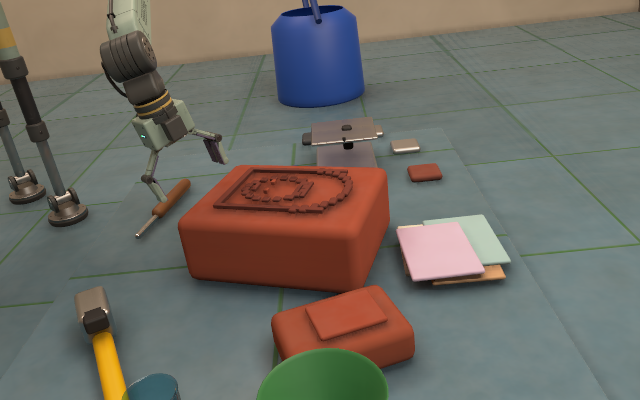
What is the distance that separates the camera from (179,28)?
9.928 feet

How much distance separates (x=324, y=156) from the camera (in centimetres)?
146.7

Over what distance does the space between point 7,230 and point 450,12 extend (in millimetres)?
2404

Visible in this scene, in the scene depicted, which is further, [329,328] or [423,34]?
[423,34]

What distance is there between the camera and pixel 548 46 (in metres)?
2.543

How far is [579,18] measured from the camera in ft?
9.894

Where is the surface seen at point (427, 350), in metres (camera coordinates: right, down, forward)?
(0.154, 0.216, 0.812)

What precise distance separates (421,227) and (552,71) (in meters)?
1.430

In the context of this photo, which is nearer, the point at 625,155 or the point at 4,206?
the point at 625,155

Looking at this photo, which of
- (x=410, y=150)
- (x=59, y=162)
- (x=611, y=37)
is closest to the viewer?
(x=410, y=150)

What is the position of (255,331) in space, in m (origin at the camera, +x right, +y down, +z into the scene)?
(-0.102, 0.207, 0.894)

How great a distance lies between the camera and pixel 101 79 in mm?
2983

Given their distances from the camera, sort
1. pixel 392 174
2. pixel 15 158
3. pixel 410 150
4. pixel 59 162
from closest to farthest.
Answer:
pixel 392 174, pixel 410 150, pixel 15 158, pixel 59 162

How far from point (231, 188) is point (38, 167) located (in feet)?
3.611

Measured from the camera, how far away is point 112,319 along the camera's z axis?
891mm

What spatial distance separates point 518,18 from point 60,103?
92.37 inches

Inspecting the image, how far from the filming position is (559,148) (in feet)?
4.991

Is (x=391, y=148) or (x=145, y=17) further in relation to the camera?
(x=391, y=148)

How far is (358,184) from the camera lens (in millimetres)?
1032

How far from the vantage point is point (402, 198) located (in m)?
1.250

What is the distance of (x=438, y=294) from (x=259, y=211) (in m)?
0.331

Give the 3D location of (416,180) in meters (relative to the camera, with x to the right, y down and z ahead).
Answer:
(0.222, -0.045, 1.305)

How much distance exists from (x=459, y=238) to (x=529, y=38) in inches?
80.92
